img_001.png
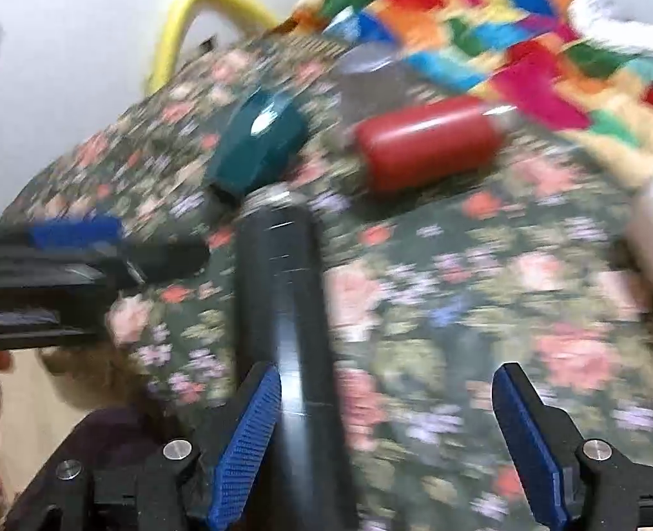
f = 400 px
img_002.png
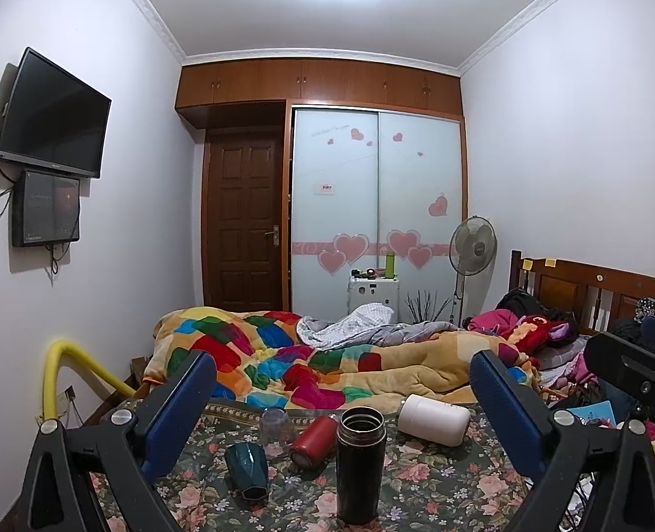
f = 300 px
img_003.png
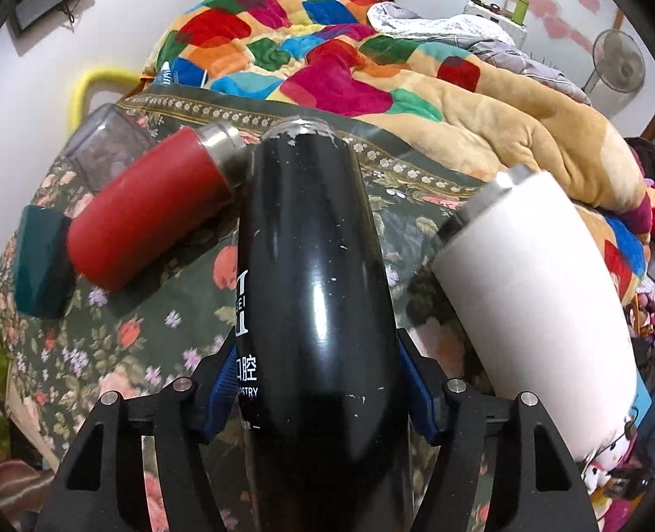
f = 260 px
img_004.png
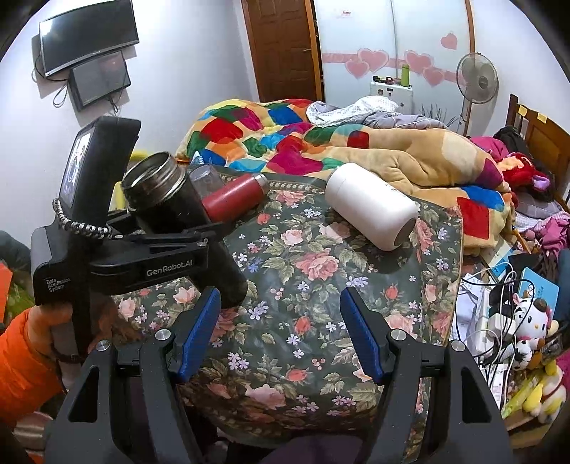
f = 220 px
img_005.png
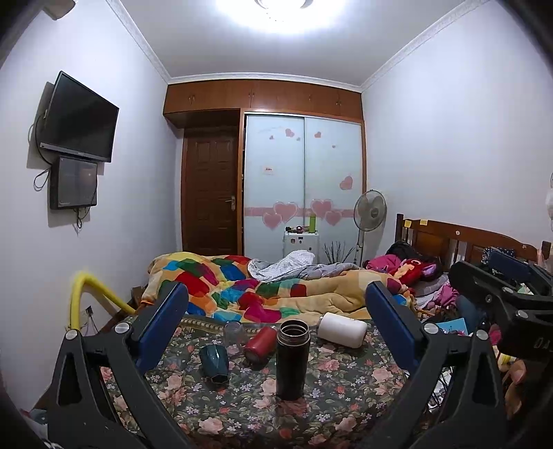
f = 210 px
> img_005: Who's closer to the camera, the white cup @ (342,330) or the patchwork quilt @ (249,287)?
The white cup
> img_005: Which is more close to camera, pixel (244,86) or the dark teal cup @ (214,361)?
The dark teal cup @ (214,361)
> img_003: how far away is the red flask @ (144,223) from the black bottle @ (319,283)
0.104 m
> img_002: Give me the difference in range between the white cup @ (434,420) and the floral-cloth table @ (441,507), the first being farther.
0.146 m
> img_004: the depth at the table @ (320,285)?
0.281 m
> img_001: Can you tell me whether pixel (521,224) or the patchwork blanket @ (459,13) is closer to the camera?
Pixel (521,224)
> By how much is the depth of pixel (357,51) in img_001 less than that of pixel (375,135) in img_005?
1.858 m
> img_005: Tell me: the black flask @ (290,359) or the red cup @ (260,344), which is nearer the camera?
The black flask
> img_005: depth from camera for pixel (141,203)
1.853 m
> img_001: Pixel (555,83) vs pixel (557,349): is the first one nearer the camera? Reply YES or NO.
NO
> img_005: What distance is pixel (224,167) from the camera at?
2.876 m
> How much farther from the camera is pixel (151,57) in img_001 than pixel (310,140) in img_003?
1.008 m
